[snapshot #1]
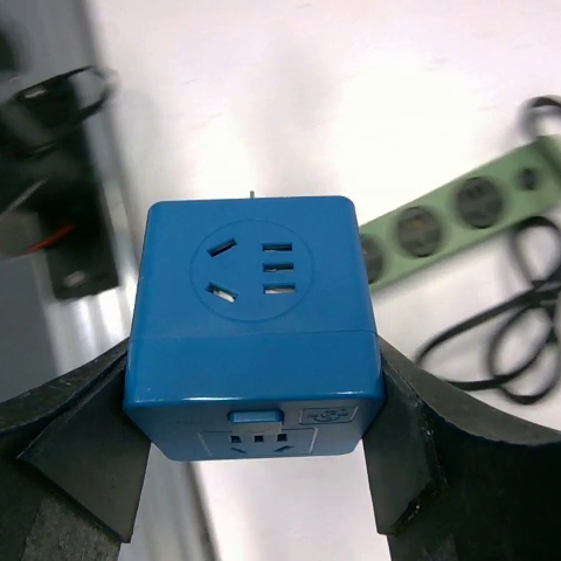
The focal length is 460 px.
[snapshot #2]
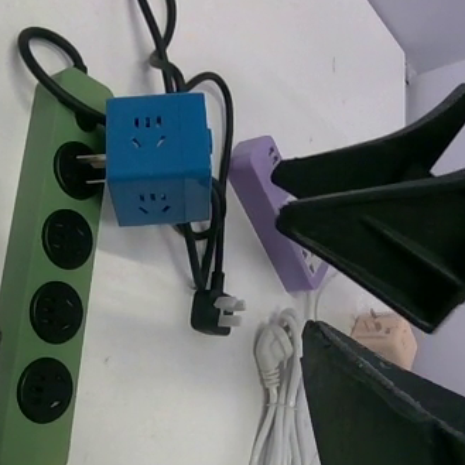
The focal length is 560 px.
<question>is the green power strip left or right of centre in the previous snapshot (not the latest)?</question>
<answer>Right.</answer>
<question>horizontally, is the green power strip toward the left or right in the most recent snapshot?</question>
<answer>Left.</answer>
